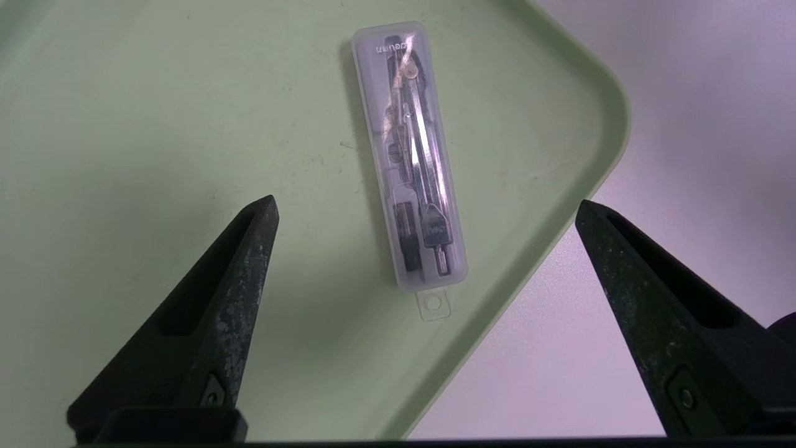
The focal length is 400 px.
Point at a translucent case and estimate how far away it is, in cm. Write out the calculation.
Pixel: (390, 45)
Edge pixels: (387, 25), (432, 287)
Span in the image = sqrt((432 - 387)^2 + (287 - 25)^2) = 266 px
Physical span: about 12.6 cm
Depth = focal length * physical span / span in the image = 400 * 12.6 / 266 = 18.9 cm
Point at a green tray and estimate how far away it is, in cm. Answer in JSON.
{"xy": [181, 106], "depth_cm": 19.2}
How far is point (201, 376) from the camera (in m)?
0.071
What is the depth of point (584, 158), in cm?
21.0
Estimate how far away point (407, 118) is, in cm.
19.0
